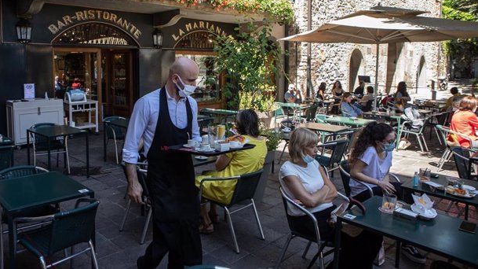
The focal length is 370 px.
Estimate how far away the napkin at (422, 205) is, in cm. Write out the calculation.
Edges: (411, 209), (435, 209)
Physical span ~ 17.9 cm
Span in pixels = 435 - 411 = 24 px
Distance = focal length * physical span / span in pixels = 370 * 17.9 / 24 = 276.0 cm
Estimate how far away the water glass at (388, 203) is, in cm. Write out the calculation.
Edges: (391, 194), (386, 213)
Physical span ~ 15.2 cm
Span in pixels = sqrt((391 - 386)**2 + (213 - 194)**2) = 20 px
Distance = focal length * physical span / span in pixels = 370 * 15.2 / 20 = 281.2 cm
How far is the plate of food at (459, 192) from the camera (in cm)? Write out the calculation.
Edges: (444, 190), (477, 193)
Physical span ~ 30.1 cm
Span in pixels = sqrt((477 - 444)**2 + (193 - 190)**2) = 33 px
Distance = focal length * physical span / span in pixels = 370 * 30.1 / 33 = 337.5 cm
